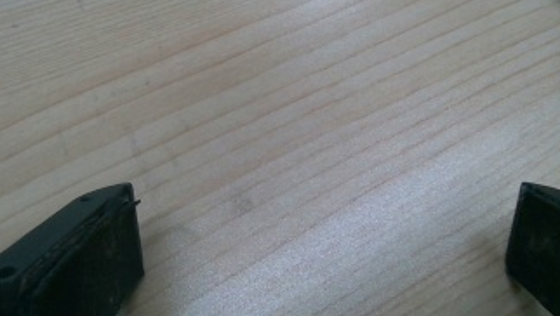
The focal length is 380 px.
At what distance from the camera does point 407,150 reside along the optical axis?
11.1 cm

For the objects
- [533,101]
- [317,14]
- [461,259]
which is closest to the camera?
[461,259]

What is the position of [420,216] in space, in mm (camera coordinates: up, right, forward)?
(-16, 38, 101)

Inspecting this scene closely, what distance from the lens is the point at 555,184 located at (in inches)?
4.10

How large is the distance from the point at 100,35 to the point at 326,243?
107 millimetres

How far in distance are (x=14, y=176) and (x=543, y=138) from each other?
0.16 meters

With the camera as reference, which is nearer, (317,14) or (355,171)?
(355,171)

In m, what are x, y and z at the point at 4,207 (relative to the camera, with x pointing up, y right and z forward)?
(-0.014, -0.077, 0.104)

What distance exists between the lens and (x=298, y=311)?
0.09 metres

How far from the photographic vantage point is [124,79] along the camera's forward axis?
0.412 feet

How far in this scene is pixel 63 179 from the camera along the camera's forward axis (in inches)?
4.26

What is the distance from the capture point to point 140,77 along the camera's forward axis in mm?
126

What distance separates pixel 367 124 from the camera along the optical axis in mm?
115

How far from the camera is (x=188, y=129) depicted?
11.6cm

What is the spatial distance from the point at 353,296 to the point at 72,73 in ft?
0.37

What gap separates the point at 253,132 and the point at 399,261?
5.5cm

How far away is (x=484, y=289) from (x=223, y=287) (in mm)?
65

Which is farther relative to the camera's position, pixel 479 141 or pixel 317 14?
pixel 317 14

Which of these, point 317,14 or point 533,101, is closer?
point 533,101

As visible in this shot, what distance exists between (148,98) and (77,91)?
0.02 m

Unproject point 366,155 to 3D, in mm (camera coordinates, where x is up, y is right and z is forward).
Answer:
(1, 25, 110)

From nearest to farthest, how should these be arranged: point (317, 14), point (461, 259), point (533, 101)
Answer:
point (461, 259), point (533, 101), point (317, 14)

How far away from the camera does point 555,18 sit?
0.445ft
